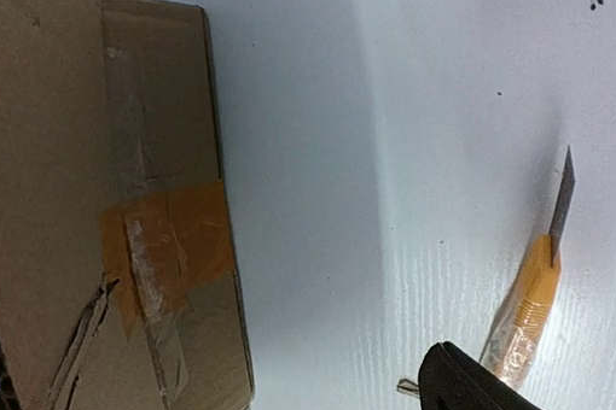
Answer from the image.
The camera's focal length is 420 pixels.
**How far is the orange utility knife @ <510, 350> from the end effector fingertips (cm)? Leave out the unit.**
9.9

